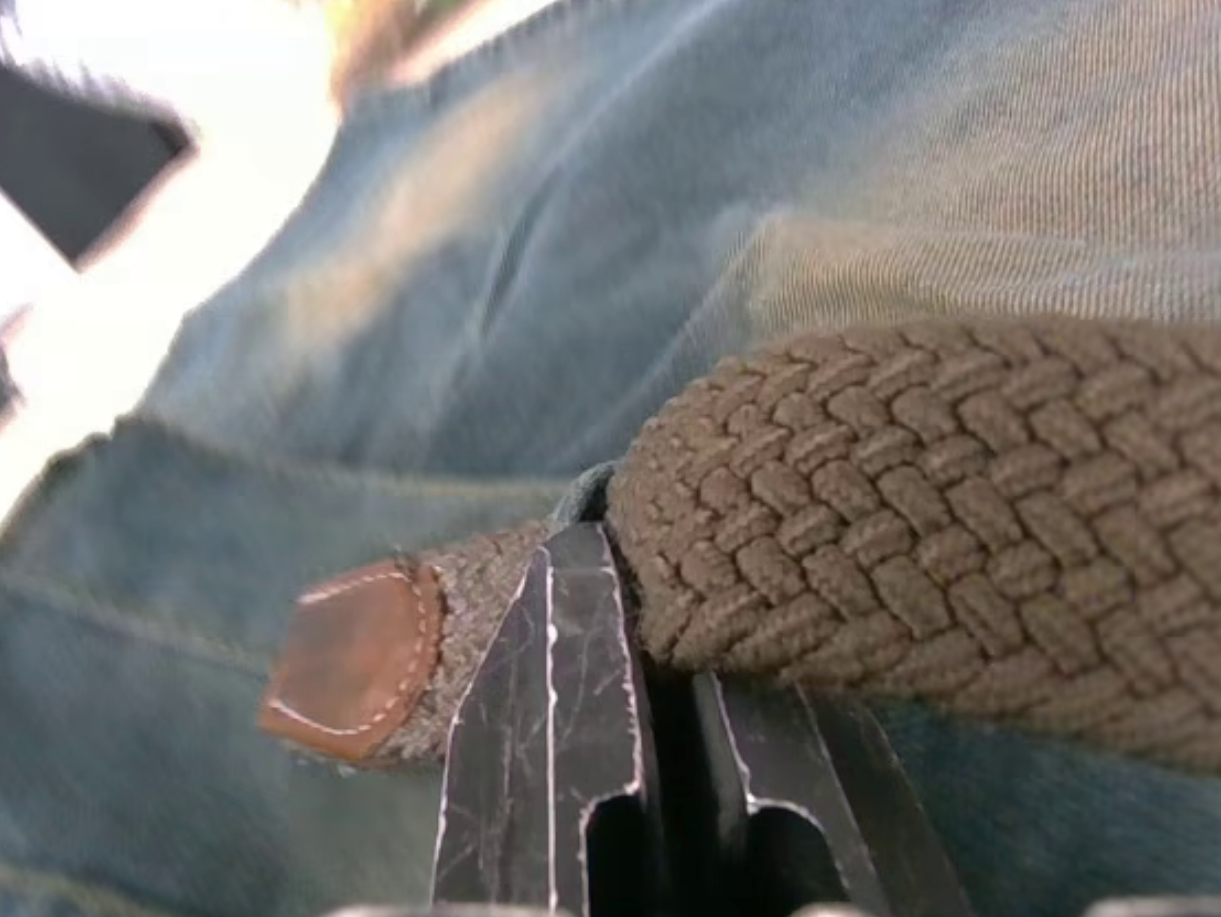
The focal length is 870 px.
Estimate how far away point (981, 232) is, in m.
0.14
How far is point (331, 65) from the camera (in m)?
0.51
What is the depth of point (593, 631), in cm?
6.7
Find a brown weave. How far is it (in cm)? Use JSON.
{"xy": [984, 521], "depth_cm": 5.9}
